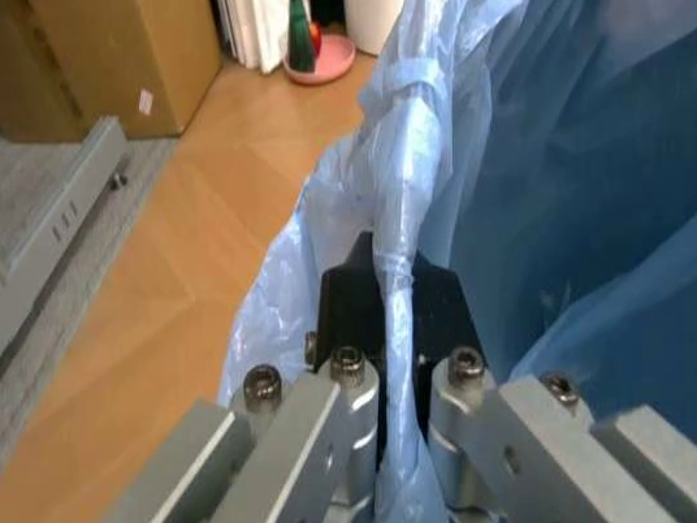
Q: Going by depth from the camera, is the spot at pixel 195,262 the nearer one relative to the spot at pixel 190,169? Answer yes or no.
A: yes
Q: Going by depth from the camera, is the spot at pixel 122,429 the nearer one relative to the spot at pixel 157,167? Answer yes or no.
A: yes
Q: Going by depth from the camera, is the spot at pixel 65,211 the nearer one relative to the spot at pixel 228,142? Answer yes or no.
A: yes
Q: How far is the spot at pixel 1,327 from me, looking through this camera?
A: The camera is 617 mm from the spot at pixel 1,327.
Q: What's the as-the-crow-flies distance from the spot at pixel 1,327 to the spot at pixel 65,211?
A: Around 200 mm.
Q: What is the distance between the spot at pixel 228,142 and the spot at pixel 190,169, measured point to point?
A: ~106 mm
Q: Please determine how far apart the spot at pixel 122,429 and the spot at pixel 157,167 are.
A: Just about 527 mm.
